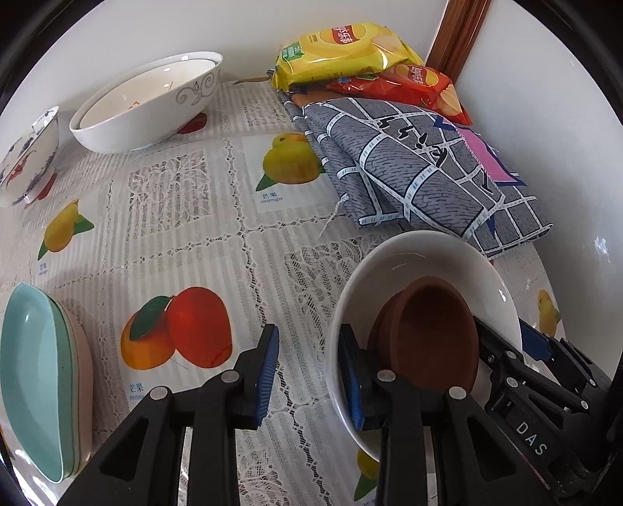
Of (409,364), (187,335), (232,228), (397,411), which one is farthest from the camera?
(232,228)

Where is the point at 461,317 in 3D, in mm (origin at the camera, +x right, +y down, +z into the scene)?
(85, 26, 112)

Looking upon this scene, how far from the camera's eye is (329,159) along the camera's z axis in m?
0.18

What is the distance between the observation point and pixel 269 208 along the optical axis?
0.18 metres

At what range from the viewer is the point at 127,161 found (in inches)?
7.27

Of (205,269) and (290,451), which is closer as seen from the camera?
(290,451)

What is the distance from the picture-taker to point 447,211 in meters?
0.11

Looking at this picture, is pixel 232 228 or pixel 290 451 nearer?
pixel 290 451

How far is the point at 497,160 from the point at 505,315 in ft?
0.74

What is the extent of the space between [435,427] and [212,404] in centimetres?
7.7

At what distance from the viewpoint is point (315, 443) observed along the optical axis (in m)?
0.12

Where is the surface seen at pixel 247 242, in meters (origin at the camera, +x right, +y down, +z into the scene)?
(-0.042, -0.020, 0.162)

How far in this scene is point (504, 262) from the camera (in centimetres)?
19.2

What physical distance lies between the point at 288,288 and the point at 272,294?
0.01 metres

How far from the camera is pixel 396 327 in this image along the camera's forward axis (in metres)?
0.10

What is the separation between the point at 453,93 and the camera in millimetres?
213

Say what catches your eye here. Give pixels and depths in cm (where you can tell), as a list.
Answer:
- blue-patterned bowl [27, 156]
- large white bowl [148, 109]: 13.5 cm
- teal plates [35, 389]
- red chip bag [421, 86]: 21.9 cm
- yellow chip bag [343, 47]
- brown clay saucer [432, 339]: 11.3 cm

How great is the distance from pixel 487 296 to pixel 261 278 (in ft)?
0.48
